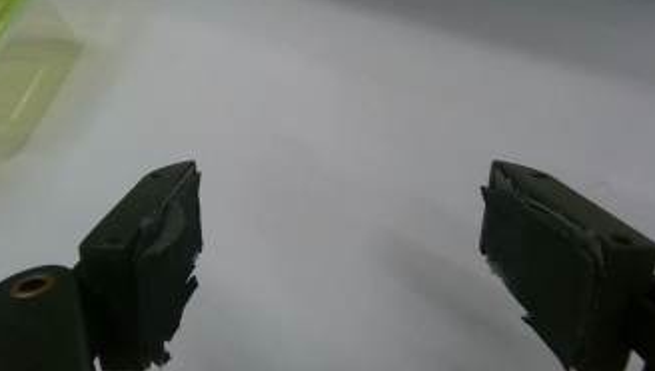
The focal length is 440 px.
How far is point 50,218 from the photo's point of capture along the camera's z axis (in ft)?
0.643

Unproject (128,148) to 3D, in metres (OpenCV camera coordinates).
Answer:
(-0.095, -0.018, 0.203)

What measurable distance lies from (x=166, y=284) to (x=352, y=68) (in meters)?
0.139

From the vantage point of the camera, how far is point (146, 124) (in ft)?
0.678

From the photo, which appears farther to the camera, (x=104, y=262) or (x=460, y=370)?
(x=460, y=370)

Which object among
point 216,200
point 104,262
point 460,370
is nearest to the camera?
point 104,262

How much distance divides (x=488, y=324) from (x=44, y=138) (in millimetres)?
225

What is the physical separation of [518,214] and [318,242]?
3.29 inches

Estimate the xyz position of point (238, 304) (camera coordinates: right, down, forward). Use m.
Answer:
(-0.032, 0.043, 0.157)

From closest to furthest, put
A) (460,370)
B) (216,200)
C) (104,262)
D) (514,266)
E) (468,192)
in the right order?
1. (104,262)
2. (514,266)
3. (460,370)
4. (468,192)
5. (216,200)

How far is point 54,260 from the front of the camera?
185mm

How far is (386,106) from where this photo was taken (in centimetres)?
17.7

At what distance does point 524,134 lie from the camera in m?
0.158

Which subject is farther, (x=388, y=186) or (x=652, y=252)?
(x=388, y=186)

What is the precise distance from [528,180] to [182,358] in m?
0.128

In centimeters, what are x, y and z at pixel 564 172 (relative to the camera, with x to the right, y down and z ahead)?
(7.9, -0.5, 14.9)

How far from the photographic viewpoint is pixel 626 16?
0.167 m

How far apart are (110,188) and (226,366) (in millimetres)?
100

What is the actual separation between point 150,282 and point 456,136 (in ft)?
0.414

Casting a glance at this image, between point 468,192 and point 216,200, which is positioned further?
point 216,200

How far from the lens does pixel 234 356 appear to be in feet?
0.490

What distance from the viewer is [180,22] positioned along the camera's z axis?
0.765 ft

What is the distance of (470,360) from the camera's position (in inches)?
5.23
